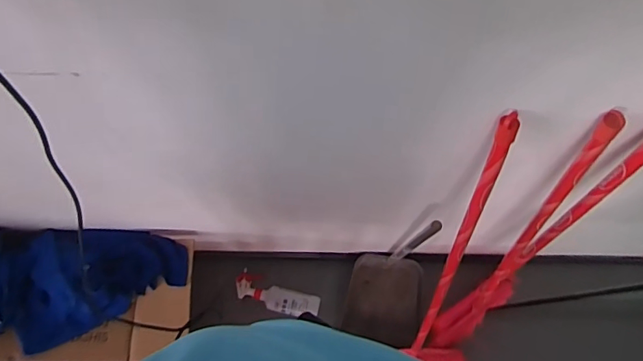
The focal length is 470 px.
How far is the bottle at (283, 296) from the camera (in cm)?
140.2
